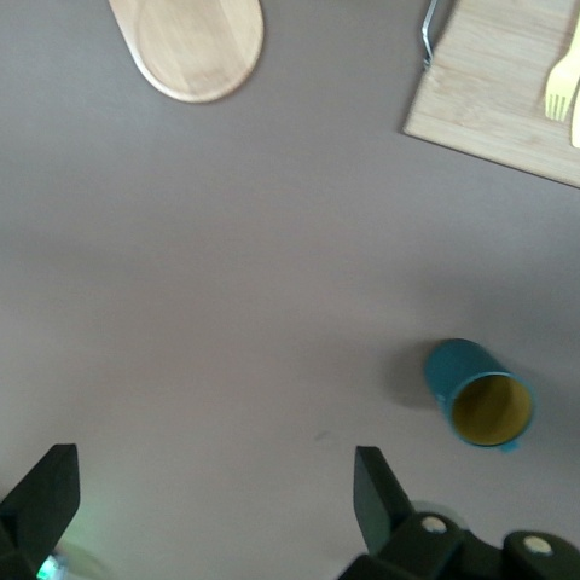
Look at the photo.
Query: how far left-right is the cup relative to the hand
Round it. Write numbers in words.
Result: twenty-seven centimetres to the right
Query: What is the depth gap between the gripper fingertips and the cup, along the approach direction only? Round it. Write numbers in words.
Result: thirty-five centimetres
